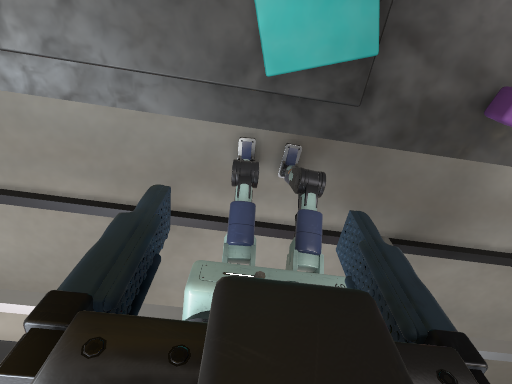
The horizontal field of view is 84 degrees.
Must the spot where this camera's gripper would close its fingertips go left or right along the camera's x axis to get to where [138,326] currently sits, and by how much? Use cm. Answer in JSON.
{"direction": "left", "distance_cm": 2.8}

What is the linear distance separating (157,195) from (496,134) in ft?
1.52

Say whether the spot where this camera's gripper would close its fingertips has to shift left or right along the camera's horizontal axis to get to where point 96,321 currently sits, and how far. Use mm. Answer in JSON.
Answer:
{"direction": "left", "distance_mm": 38}

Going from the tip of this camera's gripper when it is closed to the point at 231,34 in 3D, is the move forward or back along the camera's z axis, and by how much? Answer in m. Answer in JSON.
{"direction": "forward", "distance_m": 0.163}

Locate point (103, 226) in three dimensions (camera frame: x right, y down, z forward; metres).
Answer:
(-0.767, 0.173, 1.437)

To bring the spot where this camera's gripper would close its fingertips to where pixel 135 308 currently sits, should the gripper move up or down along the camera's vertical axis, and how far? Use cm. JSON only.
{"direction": "down", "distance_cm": 2.9}

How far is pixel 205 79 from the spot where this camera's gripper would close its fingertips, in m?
0.25

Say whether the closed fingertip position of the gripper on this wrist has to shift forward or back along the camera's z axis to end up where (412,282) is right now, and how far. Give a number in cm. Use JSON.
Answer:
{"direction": "back", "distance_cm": 5.0}

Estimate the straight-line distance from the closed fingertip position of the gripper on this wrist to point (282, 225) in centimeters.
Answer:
128.0

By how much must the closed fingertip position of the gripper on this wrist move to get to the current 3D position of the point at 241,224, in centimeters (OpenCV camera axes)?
(-3.9, 7.0, 59.1)

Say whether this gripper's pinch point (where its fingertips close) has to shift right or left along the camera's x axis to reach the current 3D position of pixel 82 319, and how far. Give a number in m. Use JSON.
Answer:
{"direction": "left", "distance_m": 0.041}

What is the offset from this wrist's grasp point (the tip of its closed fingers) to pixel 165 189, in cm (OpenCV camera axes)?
(-4.7, -1.6, -1.4)

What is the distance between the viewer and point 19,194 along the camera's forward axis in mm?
1319

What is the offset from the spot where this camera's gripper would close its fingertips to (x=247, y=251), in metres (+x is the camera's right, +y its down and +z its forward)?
(-0.023, 0.138, 0.579)

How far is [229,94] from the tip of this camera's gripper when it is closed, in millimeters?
255

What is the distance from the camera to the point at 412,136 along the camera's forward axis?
0.39m

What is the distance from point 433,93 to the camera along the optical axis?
14.46 inches

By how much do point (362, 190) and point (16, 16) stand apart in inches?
51.03

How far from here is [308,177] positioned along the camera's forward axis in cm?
84.1

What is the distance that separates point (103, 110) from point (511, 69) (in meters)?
1.26
